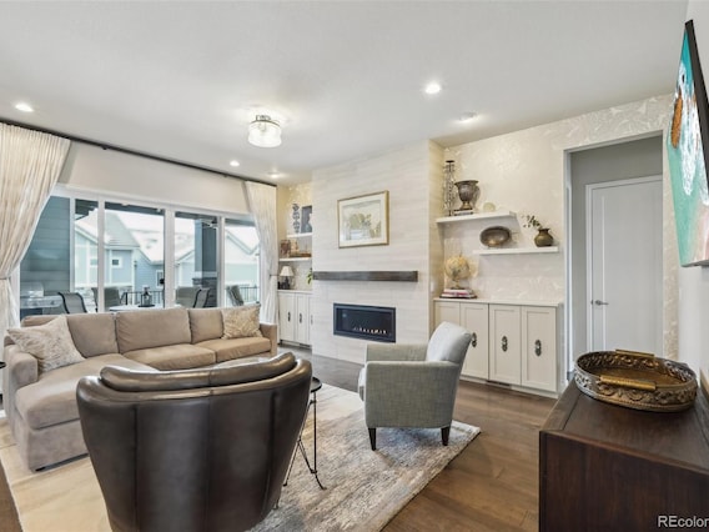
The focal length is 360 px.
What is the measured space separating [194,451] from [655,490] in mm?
1372

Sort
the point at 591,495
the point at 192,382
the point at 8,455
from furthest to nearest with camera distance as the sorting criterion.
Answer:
the point at 8,455 → the point at 192,382 → the point at 591,495

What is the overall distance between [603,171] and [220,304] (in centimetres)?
560

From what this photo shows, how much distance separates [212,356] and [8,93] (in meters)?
2.97

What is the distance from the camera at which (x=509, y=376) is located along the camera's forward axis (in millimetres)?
3873

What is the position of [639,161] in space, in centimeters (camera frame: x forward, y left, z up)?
(411, -316, 116)

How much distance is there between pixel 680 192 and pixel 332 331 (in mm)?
4280

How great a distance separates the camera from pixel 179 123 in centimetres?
368

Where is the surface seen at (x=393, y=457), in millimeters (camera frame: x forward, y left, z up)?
(2442, -262, -1304)

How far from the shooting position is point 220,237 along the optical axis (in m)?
5.78

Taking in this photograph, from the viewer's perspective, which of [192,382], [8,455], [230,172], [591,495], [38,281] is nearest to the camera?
[591,495]

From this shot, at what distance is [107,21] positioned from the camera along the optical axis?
214 centimetres

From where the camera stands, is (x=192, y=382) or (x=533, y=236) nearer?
(x=192, y=382)

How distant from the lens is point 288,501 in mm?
1964

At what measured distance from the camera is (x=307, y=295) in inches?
232

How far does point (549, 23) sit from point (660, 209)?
2777 millimetres

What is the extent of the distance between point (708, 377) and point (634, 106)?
9.91 feet

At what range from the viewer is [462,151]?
15.0ft

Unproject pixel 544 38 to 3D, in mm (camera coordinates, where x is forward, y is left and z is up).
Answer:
(2453, -1272, 1530)

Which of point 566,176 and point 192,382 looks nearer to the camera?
point 192,382

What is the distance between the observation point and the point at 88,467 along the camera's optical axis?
2248 mm

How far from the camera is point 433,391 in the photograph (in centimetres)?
252
